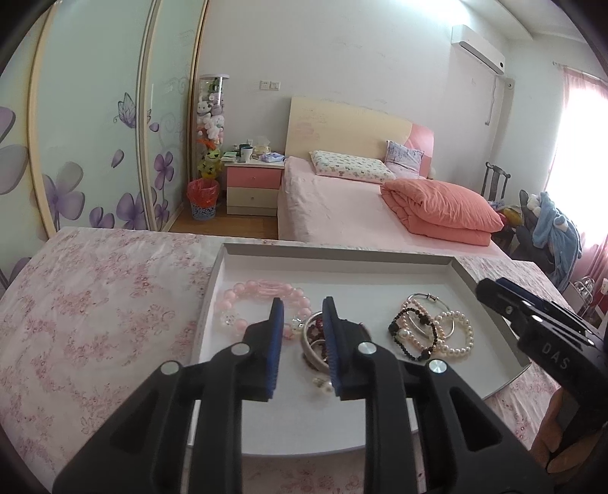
the white tray at pixel (334, 254) depth: 27.2 centimetres
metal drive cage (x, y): no metal drive cage visible
